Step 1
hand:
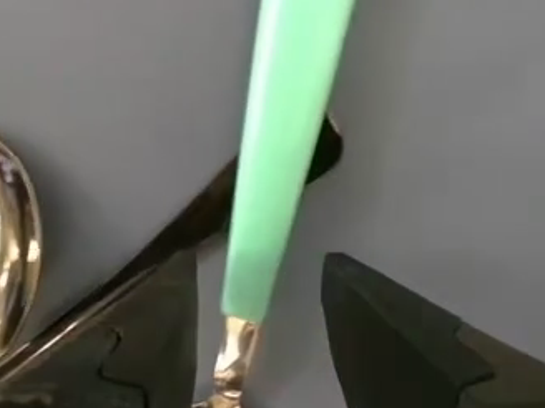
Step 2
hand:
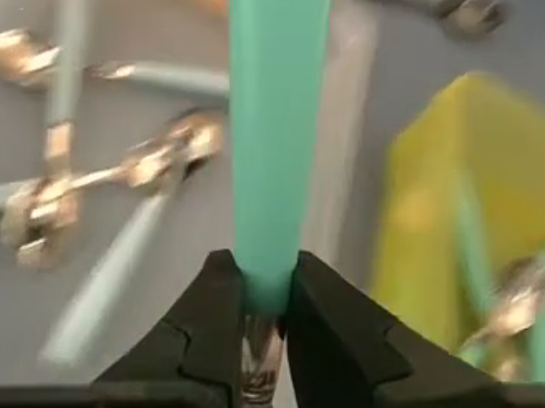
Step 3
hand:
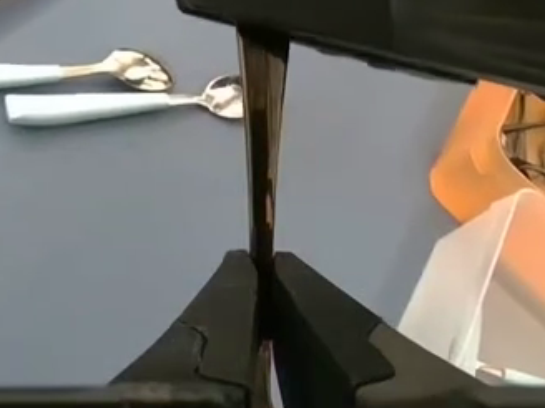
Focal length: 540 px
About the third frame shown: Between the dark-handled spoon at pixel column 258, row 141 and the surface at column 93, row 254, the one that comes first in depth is the dark-handled spoon at pixel column 258, row 141.
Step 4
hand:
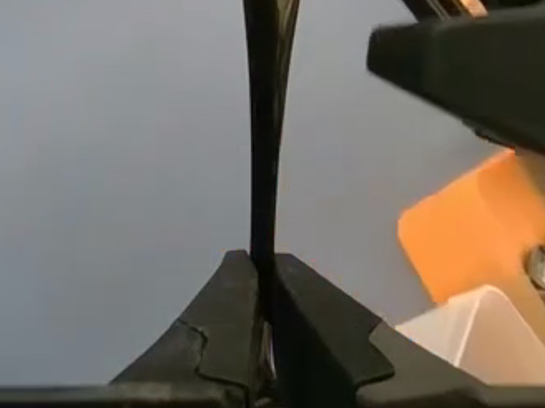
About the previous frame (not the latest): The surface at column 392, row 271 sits 0.346 m from the camera.
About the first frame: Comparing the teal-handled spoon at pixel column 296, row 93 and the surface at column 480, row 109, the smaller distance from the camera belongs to the teal-handled spoon at pixel column 296, row 93.
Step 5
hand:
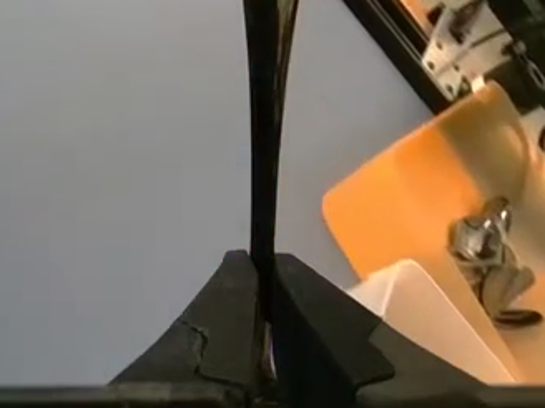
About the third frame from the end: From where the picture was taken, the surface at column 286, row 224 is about 0.319 m away.
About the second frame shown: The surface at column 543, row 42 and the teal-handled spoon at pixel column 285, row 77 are 0.512 m apart.
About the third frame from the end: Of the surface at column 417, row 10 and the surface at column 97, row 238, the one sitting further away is the surface at column 97, row 238.
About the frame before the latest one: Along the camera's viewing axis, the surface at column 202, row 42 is 0.325 m out.
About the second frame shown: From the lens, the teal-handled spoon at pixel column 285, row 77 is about 0.072 m away.
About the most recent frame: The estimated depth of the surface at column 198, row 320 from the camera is 0.074 m.
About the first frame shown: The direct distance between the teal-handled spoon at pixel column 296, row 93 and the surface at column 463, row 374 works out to 0.060 m.
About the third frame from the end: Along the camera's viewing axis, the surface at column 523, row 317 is 0.386 m out.
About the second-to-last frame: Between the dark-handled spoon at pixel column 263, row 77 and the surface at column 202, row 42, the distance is 0.254 m.
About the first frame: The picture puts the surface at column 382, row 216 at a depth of 0.130 m.
